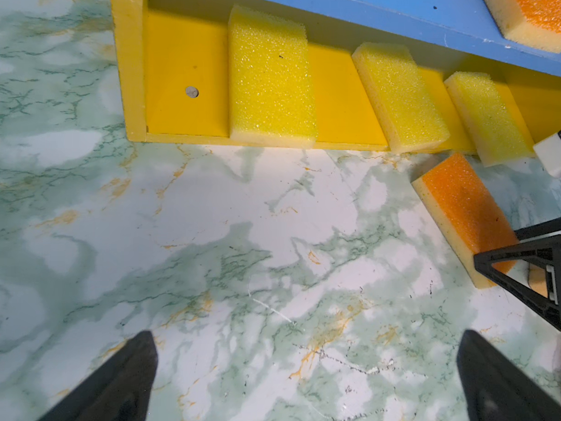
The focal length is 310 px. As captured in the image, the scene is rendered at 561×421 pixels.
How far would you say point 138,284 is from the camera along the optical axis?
0.669ft

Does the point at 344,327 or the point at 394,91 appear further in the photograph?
the point at 394,91

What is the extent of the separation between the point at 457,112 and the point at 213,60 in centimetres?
29.8

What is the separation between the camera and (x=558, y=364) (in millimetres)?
314

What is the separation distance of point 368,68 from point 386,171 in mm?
103

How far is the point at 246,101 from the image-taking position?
234mm

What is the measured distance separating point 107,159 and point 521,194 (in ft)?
1.50

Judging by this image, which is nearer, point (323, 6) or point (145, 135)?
point (323, 6)

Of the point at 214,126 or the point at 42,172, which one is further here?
the point at 214,126

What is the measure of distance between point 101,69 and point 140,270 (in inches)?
5.68

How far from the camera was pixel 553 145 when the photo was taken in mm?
222

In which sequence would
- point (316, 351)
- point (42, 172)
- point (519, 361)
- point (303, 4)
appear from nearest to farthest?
point (303, 4) → point (42, 172) → point (316, 351) → point (519, 361)

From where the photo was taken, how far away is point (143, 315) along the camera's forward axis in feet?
0.66

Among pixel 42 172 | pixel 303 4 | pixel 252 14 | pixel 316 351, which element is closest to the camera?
pixel 303 4

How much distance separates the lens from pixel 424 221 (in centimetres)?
30.5

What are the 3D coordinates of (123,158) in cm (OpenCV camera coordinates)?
(-10.8, -3.5, 22.0)

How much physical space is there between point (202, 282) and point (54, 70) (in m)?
0.17

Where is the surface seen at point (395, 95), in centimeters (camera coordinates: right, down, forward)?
(11.8, -11.1, 30.0)

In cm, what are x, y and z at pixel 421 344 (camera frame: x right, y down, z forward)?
(11.8, 10.2, 26.4)

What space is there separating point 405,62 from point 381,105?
0.07 meters

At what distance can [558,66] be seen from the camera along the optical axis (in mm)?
215

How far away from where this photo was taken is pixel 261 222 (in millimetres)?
243

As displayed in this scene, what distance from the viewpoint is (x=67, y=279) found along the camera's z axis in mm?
192
